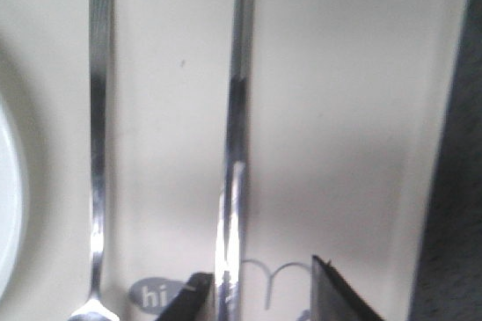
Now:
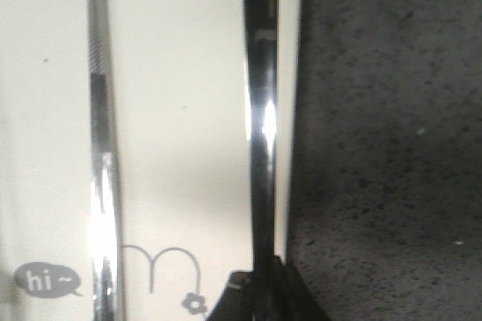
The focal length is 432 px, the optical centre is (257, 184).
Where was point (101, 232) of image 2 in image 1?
[226, 244]
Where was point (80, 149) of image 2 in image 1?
[207, 160]
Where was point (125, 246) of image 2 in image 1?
[246, 261]
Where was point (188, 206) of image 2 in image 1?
[316, 218]
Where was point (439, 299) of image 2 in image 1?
out of view
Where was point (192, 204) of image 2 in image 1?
[319, 216]
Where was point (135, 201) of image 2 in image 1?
[261, 213]
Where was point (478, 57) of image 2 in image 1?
out of view
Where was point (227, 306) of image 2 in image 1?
on the gripper
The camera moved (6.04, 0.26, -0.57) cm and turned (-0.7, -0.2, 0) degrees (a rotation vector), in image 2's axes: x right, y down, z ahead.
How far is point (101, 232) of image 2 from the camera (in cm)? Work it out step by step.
Match in image 1: (226, 244)
Lens distortion: small
Without the rotation = (226, 244) rotated by (0.7, 0.2, 0) degrees = (228, 239)
Parallax in x = 228 - 101 = 127 px
Pixels from centre = 228 - 257 = -29 px
Depth = (focal length × move right - pixels from centre × move ahead) / parallax = (432 × 6.04 - (-29) × (-0.57)) / 127 = (2609.28 - 16.53) / 127 = 2592.75 / 127 = 20.4 cm
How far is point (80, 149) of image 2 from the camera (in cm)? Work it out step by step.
Match in image 1: (207, 160)
Lens distortion: small
Without the rotation = (207, 160) rotated by (0.7, 0.2, 0) degrees = (208, 155)
Parallax in x = 208 - 80 = 128 px
Pixels from centre = 208 - 257 = -49 px
Depth = (focal length × move right - pixels from centre × move ahead) / parallax = (432 × 6.04 - (-49) × (-0.57)) / 128 = (2609.28 - 27.93) / 128 = 2581.35 / 128 = 20.2 cm
